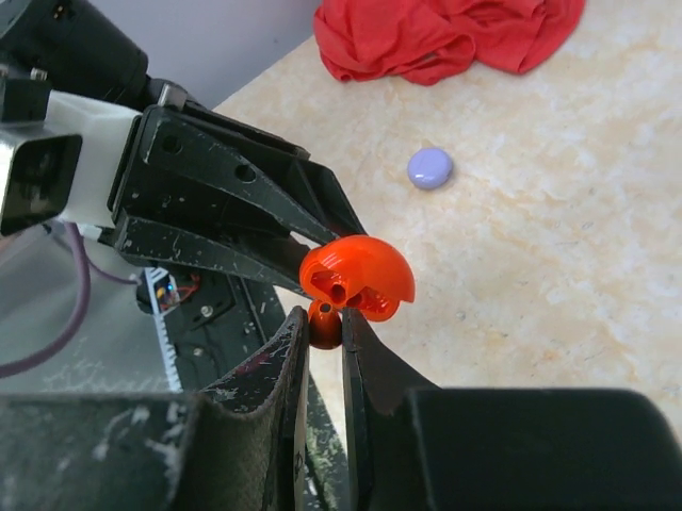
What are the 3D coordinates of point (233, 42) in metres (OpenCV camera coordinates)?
(-0.172, -0.349, 0.665)

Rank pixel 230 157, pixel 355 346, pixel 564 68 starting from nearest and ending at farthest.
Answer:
pixel 355 346, pixel 230 157, pixel 564 68

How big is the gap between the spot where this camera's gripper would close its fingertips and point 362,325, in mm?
27

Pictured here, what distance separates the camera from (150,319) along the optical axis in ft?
1.82

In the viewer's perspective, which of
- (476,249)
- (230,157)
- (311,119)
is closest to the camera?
(230,157)

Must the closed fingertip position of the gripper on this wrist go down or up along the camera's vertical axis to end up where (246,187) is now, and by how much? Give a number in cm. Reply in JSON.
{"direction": "up", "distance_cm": 5.2}

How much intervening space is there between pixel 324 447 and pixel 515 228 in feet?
0.96

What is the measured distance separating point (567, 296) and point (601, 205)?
0.10 metres

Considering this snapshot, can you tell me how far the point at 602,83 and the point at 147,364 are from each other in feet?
2.04

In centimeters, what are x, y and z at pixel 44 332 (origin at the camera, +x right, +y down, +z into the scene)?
(-44.7, 11.1, 62.2)

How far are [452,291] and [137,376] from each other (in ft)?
1.31

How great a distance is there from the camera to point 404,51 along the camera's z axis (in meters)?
0.55

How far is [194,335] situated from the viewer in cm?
51.3

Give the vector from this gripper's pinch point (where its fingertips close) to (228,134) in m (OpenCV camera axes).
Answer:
(-0.049, -0.078, 0.045)

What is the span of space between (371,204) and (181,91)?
33.0 cm

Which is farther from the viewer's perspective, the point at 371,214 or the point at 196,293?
the point at 196,293

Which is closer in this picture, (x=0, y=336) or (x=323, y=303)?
(x=323, y=303)

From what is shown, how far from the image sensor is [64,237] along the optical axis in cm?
70.5

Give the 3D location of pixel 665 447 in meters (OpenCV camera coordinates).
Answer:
(0.025, 0.015, 0.032)

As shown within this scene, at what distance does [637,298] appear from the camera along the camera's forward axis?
355 mm

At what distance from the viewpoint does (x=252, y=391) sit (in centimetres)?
7.7

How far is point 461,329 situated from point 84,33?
0.36m

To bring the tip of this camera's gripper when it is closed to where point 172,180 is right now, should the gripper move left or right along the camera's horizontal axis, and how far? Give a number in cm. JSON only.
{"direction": "left", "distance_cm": 7.6}

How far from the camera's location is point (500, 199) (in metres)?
0.44

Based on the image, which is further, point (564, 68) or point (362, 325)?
point (564, 68)

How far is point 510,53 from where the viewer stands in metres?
0.49

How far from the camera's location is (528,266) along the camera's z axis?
1.315ft
